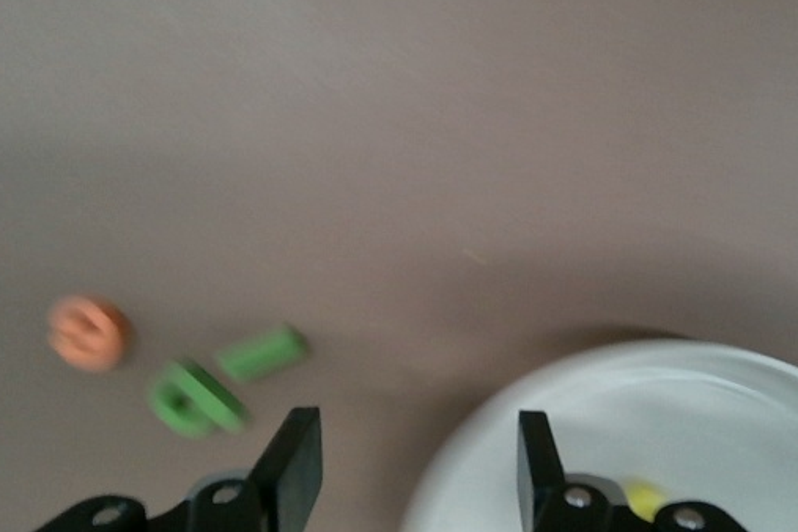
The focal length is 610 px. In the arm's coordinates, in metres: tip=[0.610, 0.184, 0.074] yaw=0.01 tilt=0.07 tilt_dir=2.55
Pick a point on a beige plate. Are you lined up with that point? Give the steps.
Beige plate: pixel (772, 441)
Going straight down, the gripper lands at: (445, 356)
Gap right in the picture ≈ 0.125 m
Gap up in the picture ≈ -0.031 m
Picture right, in the arm's axes = (cos(yaw), sin(yaw)) = (cos(0.01), sin(0.01)) = (1.000, 0.010)
Picture up, in the arm's axes = (-sin(yaw), cos(yaw)) = (-0.010, 1.000)
Move = gap right * picture right + gap up * picture up = 0.125 * (1.000, 0.010) + (-0.031) * (-0.010, 1.000) = (0.125, -0.030) m
New position = tip + move = (0.610, 0.184) + (0.125, -0.030) = (0.735, 0.154) m
Distance to move = sqrt(0.125^2 + (-0.030)^2) = 0.129 m
Lined up (within 0.02 m)? 0.129 >= 0.02, so no
